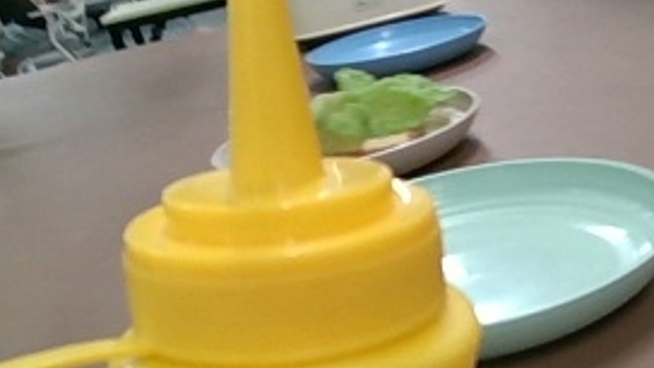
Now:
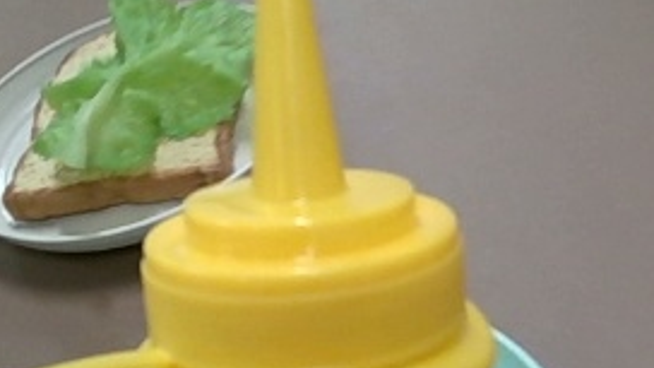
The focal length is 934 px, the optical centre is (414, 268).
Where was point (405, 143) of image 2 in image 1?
[546, 142]
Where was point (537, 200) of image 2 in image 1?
[646, 152]
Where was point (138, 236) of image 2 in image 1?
hidden
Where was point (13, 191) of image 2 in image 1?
hidden
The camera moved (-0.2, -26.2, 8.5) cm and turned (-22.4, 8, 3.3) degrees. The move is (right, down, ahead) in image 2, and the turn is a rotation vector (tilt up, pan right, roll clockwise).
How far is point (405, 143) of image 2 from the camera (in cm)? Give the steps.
In image 1: (546, 142)
Lens distortion: small
Corrected for the turn = (546, 142) rotated by (22.4, -8, -3.3) degrees = (403, -275)
Shift in y = -275 − 143 = -418 px
Pixels from centre = -275 − 268 = -543 px
Depth = (focal length × move down − pixels from centre × move ahead) ÷ shift = (934 × (-26.2) − (-543) × 8.5) ÷ (-418) = (-24470.8 − (-4615.5)) ÷ (-418) = -19855.3 ÷ (-418) = 47.5 cm
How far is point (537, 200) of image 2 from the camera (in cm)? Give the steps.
In image 1: (646, 152)
Lens distortion: small
Corrected for the turn = (646, 152) rotated by (22.4, -8, -3.3) degrees = (513, -263)
Shift in y = -263 − 200 = -463 px
Pixels from centre = -263 − 268 = -531 px
Depth = (focal length × move down − pixels from centre × move ahead) ÷ shift = (934 × (-26.2) − (-531) × 8.5) ÷ (-463) = (-24470.8 − (-4513.5)) ÷ (-463) = -19957.3 ÷ (-463) = 43.1 cm
